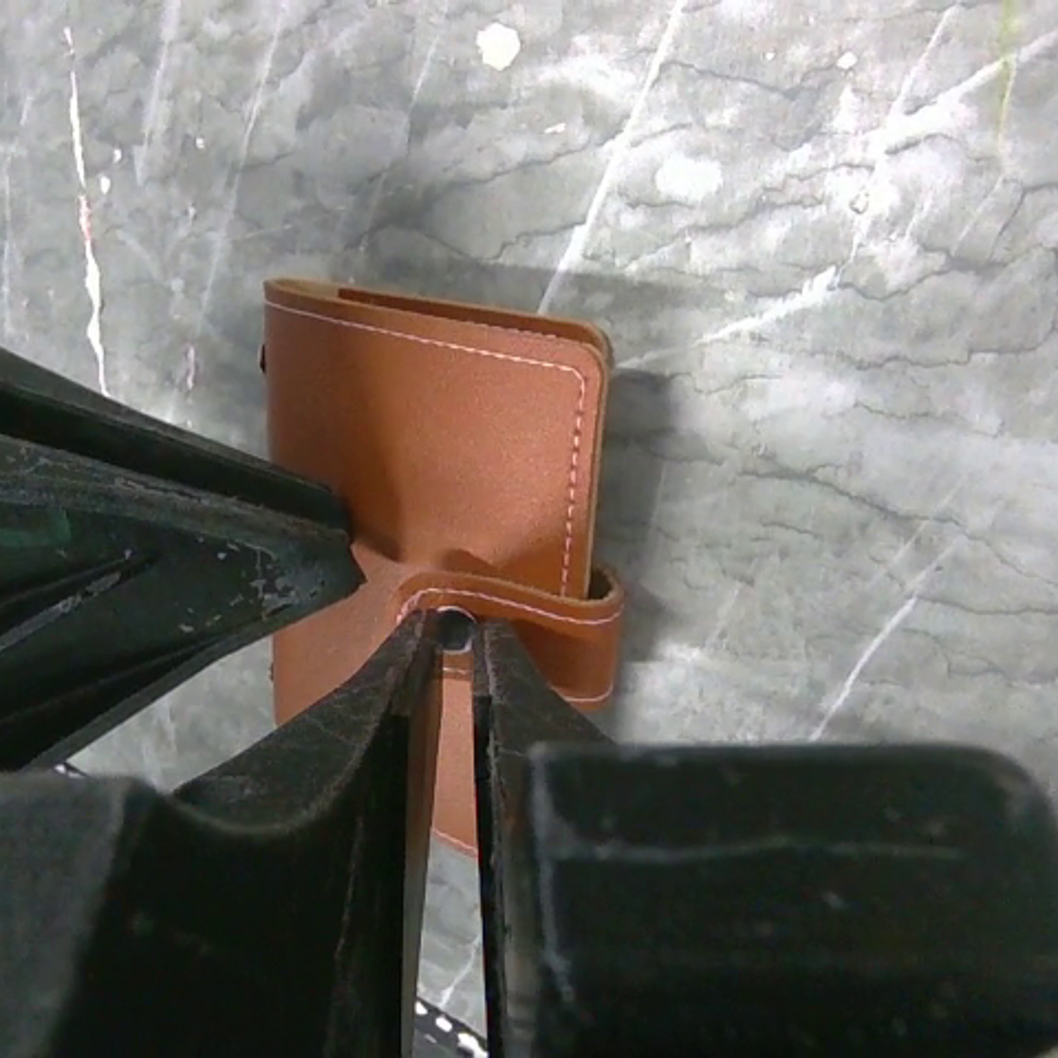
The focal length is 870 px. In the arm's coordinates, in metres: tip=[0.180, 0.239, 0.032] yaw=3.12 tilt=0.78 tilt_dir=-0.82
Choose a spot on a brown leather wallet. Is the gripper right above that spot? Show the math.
Brown leather wallet: at (446, 417)
Where the gripper would land: (541, 576)
Offset right in the image ≈ -0.008 m
Offset up in the image ≈ 0.034 m
Image right, in the arm's axes = (cos(yaw), sin(yaw)) = (cos(3.12), sin(3.12)) = (-1.000, 0.022)
Image up, in the arm's axes = (-sin(yaw), cos(yaw)) = (-0.022, -1.000)
Move = offset right × image right + offset up × image up = -0.008 × (-1.000, 0.022) + 0.034 × (-0.022, -1.000) = (0.007, -0.034) m
Target = tip + move = (0.180, 0.239) + (0.007, -0.034) = (0.187, 0.205) m
Length of the move = √(0.007² + (-0.034)²) = 0.035 m
Lined up (within 0.02 m)? 0.035 ≥ 0.02, so no
